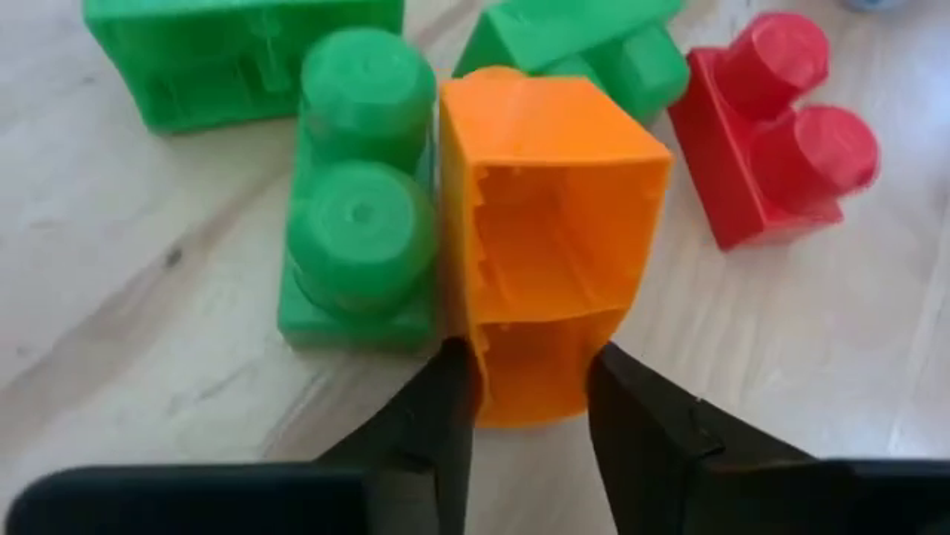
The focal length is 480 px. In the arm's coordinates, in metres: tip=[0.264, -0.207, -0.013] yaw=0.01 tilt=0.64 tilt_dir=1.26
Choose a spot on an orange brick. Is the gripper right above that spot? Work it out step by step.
Orange brick: pixel (542, 237)
Where the gripper would land: (523, 356)
Error right in the picture ≈ -0.003 m
Error up in the picture ≈ 0.021 m
Picture right, in the arm's axes = (cos(yaw), sin(yaw)) = (cos(0.01), sin(0.01)) = (1.000, 0.010)
Picture up, in the arm's axes = (-sin(yaw), cos(yaw)) = (-0.010, 1.000)
Move = error right × picture right + error up × picture up = -0.003 × (1.000, 0.010) + 0.021 × (-0.010, 1.000) = (-0.003, 0.021) m
New position = tip + move = (0.264, -0.207) + (-0.003, 0.021) = (0.261, -0.186) m
Length of the move = √((-0.003)² + 0.021²) = 0.021 m
Lined up (within 0.02 m)? 0.021 ≥ 0.02, so no
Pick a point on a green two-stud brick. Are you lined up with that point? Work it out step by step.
Green two-stud brick: pixel (356, 223)
Where the gripper would land: (523, 356)
Error right in the picture ≈ -0.038 m
Error up in the picture ≈ 0.019 m
Picture right, in the arm's axes = (cos(yaw), sin(yaw)) = (cos(0.01), sin(0.01)) = (1.000, 0.010)
Picture up, in the arm's axes = (-sin(yaw), cos(yaw)) = (-0.010, 1.000)
Move = error right × picture right + error up × picture up = -0.038 × (1.000, 0.010) + 0.019 × (-0.010, 1.000) = (-0.038, 0.019) m
New position = tip + move = (0.264, -0.207) + (-0.038, 0.019) = (0.226, -0.188) m
Length of the move = √((-0.038)² + 0.019²) = 0.042 m
Lined up (within 0.02 m)? 0.042 ≥ 0.02, so no
